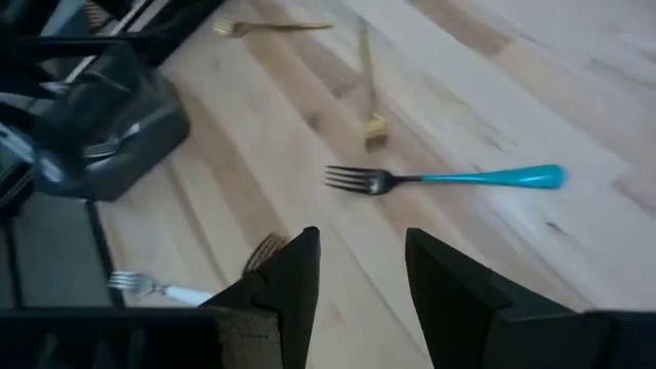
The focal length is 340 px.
Please report the distance between the fingertips and the blue-handled fork at column 450, row 179.
Answer: 21.6 centimeters
